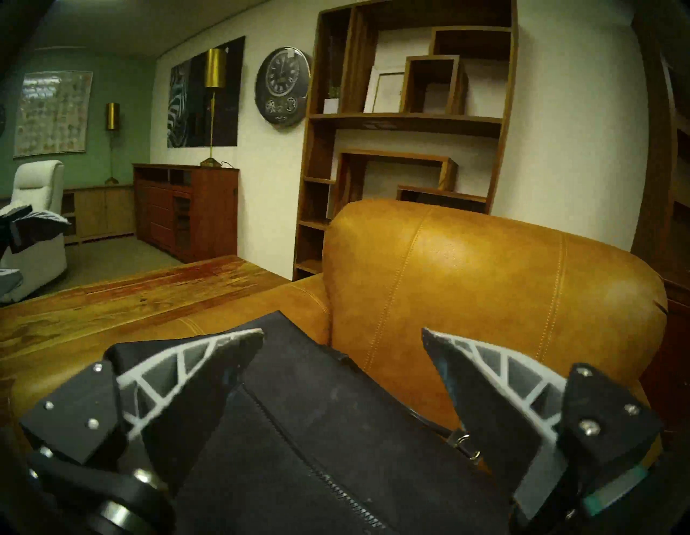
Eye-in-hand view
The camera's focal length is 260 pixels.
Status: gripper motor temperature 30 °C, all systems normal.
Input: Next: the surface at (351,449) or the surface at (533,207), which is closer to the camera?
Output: The surface at (351,449).
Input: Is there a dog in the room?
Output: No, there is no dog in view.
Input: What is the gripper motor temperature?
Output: The gripper motor temperature is 30 °C.
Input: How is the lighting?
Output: Dim, with dark corners
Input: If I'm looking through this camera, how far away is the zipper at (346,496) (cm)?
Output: About 16 cm.
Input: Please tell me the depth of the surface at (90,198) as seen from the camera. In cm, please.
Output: About 269 cm.
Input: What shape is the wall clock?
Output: Roughly round
